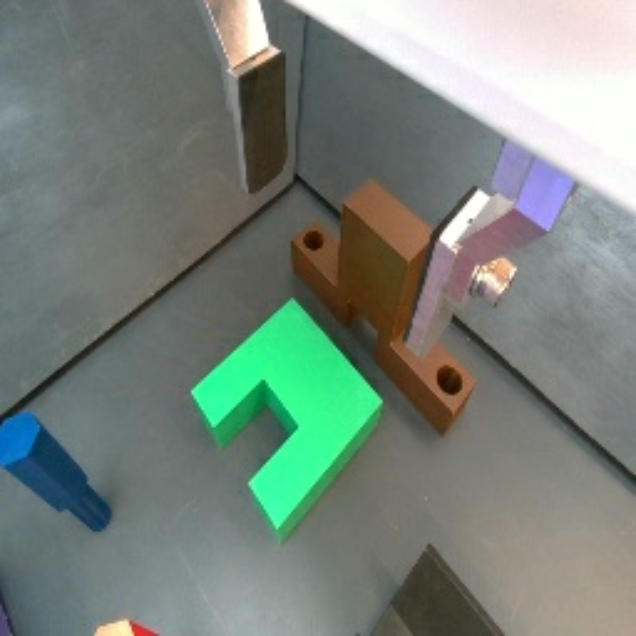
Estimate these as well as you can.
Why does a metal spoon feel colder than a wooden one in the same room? Metal conducts heat away from your hand faster than wood does.
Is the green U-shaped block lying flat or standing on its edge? The green block is lying flat on the grey surface.
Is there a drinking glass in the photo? No, there isn't.
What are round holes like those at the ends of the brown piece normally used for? Holes like those are normally used for putting screws, bolts or pegs through.
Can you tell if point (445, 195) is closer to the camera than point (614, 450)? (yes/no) No.
